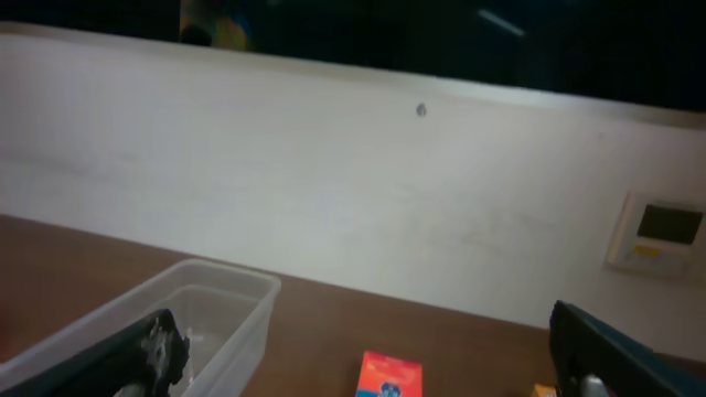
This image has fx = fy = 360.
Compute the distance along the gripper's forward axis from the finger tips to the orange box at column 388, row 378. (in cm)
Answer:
Around 19.6 cm
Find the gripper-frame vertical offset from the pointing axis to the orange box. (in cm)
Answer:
26.5 cm down
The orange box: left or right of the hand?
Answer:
Right
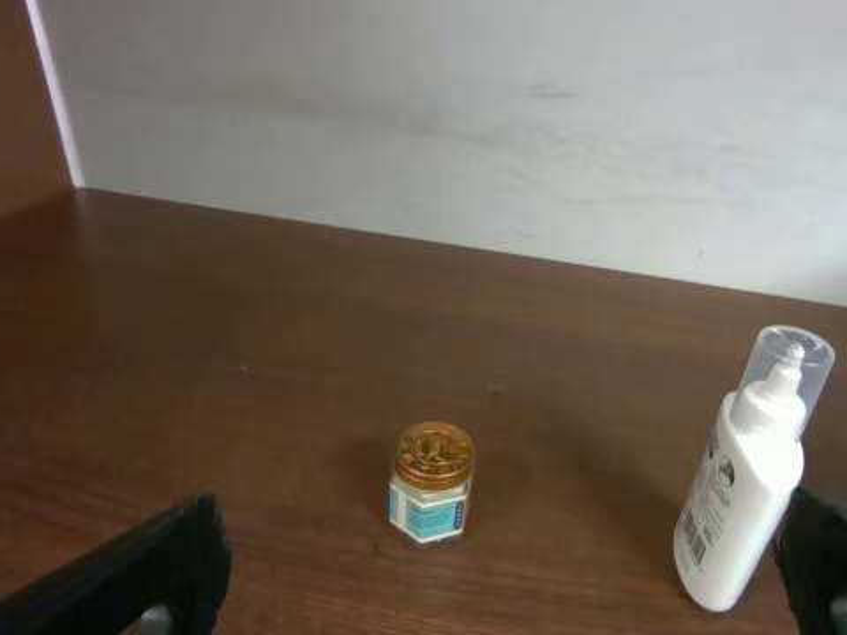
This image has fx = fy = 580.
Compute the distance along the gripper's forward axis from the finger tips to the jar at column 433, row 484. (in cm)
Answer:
Around 13.6 cm
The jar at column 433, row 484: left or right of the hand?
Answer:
Left
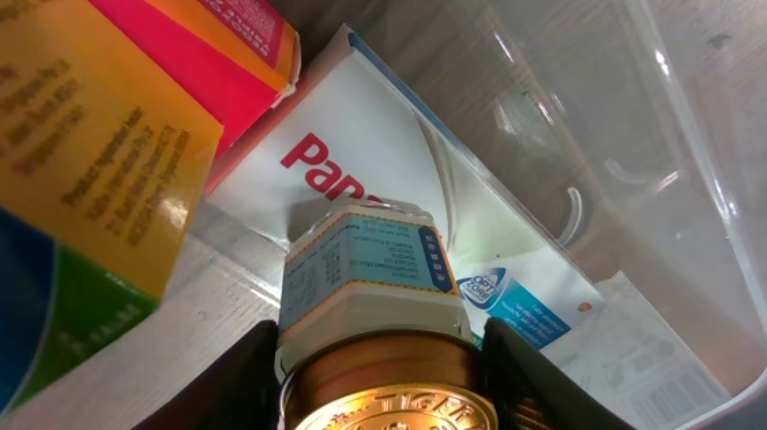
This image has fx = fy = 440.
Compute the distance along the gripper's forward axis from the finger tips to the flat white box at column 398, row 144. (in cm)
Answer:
Around 2.9 cm
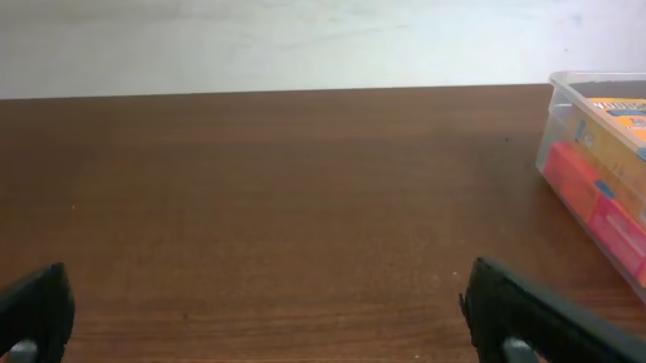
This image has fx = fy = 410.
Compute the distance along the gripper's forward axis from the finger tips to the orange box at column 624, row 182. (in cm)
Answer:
Around 18.8 cm
